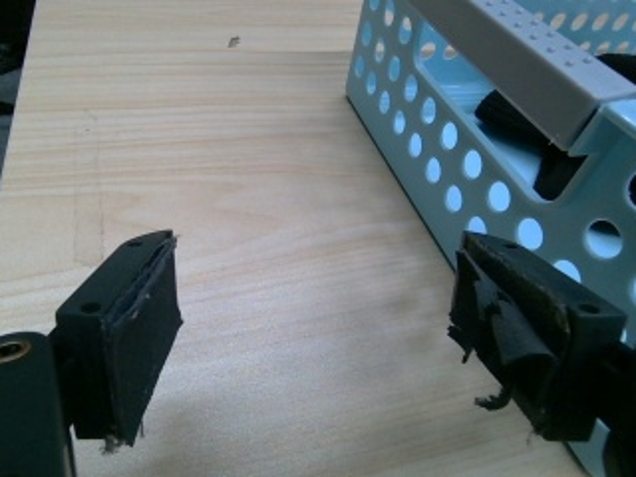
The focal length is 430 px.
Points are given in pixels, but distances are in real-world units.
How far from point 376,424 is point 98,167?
14.4 centimetres

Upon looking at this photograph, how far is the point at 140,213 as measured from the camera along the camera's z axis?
16.1 centimetres

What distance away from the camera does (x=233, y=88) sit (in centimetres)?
22.8

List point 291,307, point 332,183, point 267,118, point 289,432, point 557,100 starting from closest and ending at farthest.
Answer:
point 557,100
point 289,432
point 291,307
point 332,183
point 267,118

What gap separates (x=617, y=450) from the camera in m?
0.068

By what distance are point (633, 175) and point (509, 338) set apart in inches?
2.01

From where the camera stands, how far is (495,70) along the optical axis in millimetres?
115

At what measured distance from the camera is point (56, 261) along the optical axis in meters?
0.141

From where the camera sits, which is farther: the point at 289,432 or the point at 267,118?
the point at 267,118

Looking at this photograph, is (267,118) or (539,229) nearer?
(539,229)

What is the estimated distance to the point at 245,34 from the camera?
0.887ft

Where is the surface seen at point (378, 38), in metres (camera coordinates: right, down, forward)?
(0.027, -0.089, 0.194)

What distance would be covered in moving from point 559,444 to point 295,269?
0.099m

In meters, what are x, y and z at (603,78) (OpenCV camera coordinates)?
(0.061, -0.035, 0.098)

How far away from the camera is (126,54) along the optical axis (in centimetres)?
23.1

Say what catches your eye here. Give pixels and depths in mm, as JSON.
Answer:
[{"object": "perforated basket wall", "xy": [495, 187], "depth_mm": 143}]

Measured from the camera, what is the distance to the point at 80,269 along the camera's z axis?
0.140 metres

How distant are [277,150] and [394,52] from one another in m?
0.065
